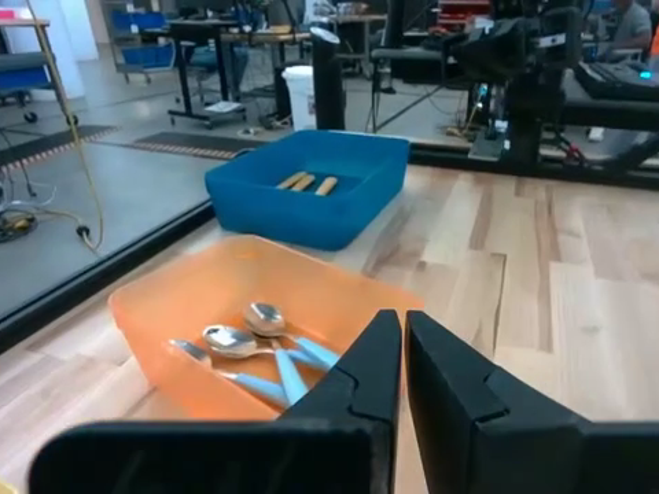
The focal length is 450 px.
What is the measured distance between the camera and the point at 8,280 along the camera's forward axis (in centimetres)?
211.6

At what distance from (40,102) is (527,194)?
5.43m

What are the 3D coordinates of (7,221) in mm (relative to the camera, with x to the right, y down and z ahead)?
(-1788, -141, 2595)

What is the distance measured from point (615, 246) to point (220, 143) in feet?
12.63

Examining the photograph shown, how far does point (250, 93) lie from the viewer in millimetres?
4807

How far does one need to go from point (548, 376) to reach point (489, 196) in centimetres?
36.2

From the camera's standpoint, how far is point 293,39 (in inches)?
183.76

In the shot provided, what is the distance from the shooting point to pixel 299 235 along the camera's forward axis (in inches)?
19.57

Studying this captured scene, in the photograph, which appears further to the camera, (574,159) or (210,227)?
(574,159)

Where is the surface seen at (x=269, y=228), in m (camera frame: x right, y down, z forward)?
(-0.066, -0.021, 0.509)

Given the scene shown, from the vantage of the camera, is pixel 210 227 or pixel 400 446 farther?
pixel 210 227

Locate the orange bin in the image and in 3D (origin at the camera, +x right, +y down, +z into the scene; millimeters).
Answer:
(154,309), at (-127, 46, 334)

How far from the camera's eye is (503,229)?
527 mm

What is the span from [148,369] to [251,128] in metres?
4.37

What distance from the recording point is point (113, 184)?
318.5 centimetres

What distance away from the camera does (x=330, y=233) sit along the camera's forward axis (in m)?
0.48

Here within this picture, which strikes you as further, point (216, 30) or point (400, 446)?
point (216, 30)

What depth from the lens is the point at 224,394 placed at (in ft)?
0.83
